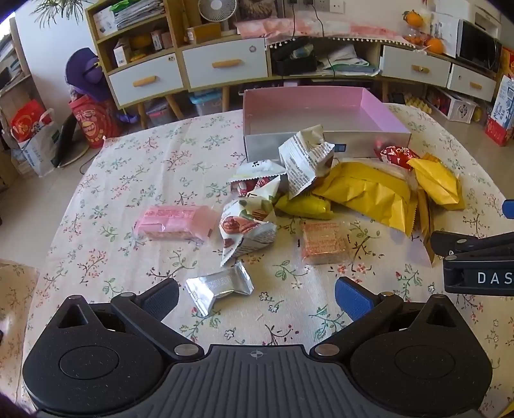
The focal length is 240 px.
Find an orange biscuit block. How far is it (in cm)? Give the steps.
Position in the image: (322, 238)
Edges: (301, 244), (344, 242)
Apparent size = √((344 − 301)² + (244 − 242)²) = 43 px
True size ≈ 4.1 cm
Depth = focal length × true size / apparent size = 240 × 4.1 / 43 = 22.9 cm
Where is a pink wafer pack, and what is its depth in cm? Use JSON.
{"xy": [170, 222], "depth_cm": 25.3}
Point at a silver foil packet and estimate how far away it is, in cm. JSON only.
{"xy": [204, 289], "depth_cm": 20.9}
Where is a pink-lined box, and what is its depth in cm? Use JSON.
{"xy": [354, 119], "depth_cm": 40.7}
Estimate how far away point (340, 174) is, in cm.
24.8
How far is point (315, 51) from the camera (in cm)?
91.1
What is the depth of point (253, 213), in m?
0.228
